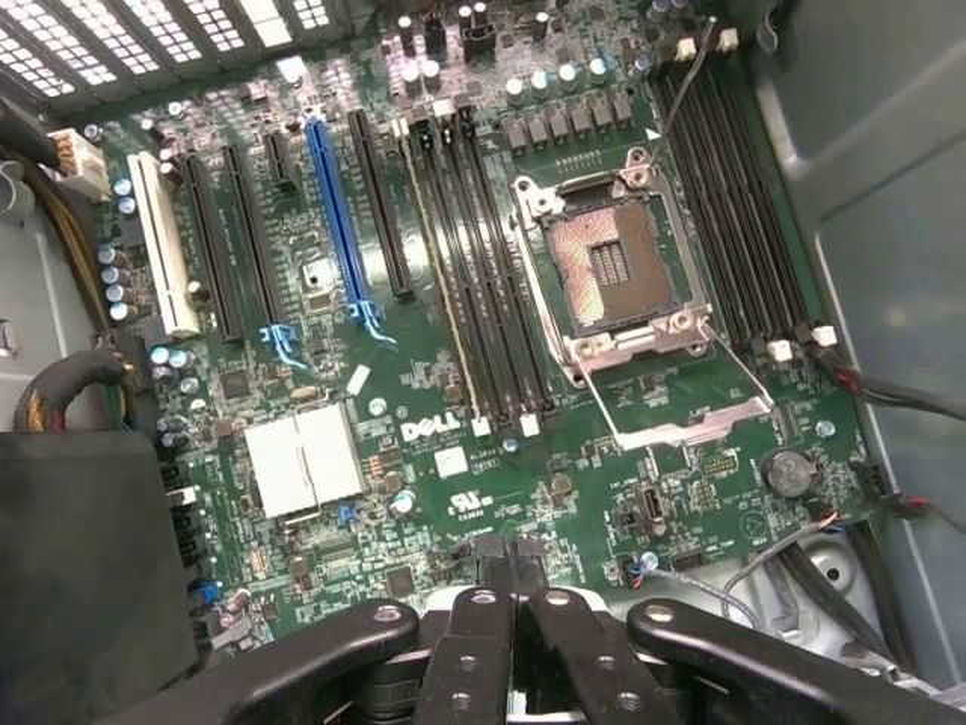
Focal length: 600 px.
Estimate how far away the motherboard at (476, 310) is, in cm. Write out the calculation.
Actual size ≈ 30.8 cm
Edges: (161, 400), (792, 221)
Size in the image = √((792 − 161)² + (400 − 221)²) = 656 px
Distance = focal length × actual size ÷ size in the image = 600 × 30.8 ÷ 656 = 28.2 cm
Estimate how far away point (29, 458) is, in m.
0.182
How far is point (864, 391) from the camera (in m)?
0.239
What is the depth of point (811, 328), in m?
0.261
